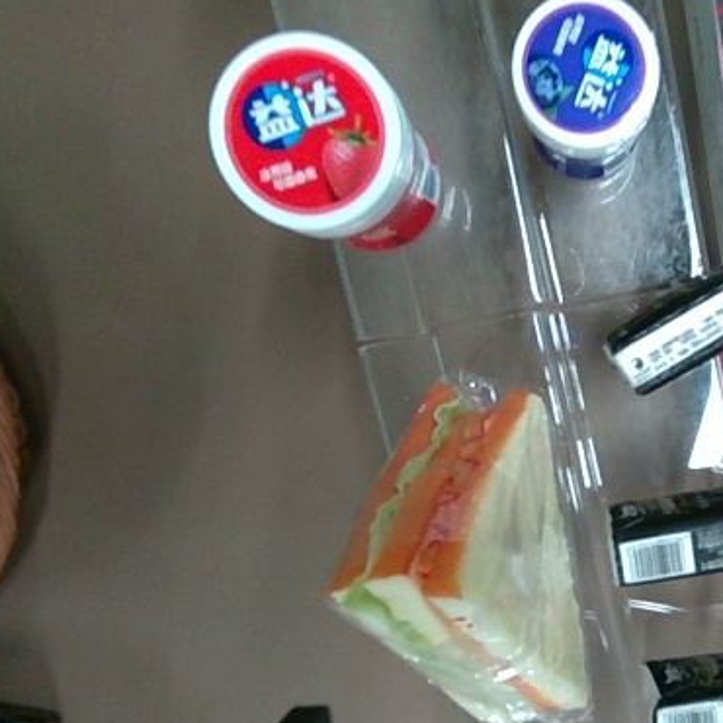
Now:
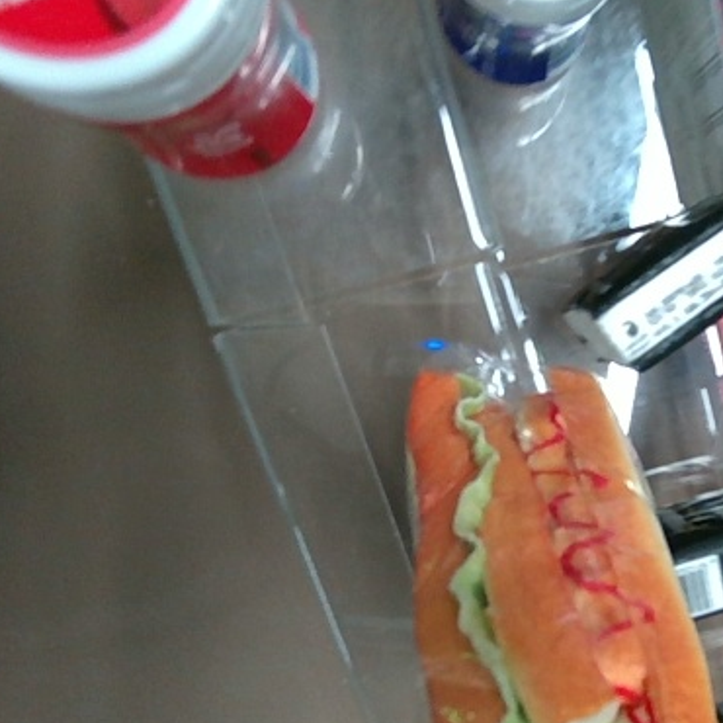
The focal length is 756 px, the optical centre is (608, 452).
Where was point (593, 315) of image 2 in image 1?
[612, 351]
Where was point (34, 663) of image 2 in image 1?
[211, 563]
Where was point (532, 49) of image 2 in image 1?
[589, 166]
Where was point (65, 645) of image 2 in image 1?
[232, 553]
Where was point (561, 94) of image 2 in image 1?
[616, 184]
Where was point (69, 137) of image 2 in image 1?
hidden
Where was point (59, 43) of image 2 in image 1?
[306, 207]
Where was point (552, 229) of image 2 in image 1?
[601, 282]
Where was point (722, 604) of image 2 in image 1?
[691, 570]
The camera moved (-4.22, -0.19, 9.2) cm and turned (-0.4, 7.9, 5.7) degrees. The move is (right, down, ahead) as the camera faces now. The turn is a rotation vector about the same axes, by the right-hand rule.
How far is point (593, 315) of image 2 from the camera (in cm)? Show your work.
Match in image 1: (612, 351)
Lens distortion: small
Corrected for the turn = (612, 351) rotated by (0.4, -7.9, -5.7) degrees = (497, 350)
Parallax in x = 497 − 593 = -96 px
Pixels from centre = 497 − 608 = -111 px
Depth = (focal length × move right − pixels from centre × move ahead) ÷ parallax = (756 × (-4.22) − (-111) × 9.2) ÷ (-96) = (-3190.32 − (-1021.2)) ÷ (-96) = -2169.12 ÷ (-96) = 22.6 cm
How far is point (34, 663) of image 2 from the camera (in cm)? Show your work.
Match in image 1: (211, 563)
Lens distortion: too large to triangulate
Depth ≈ 33.5 cm
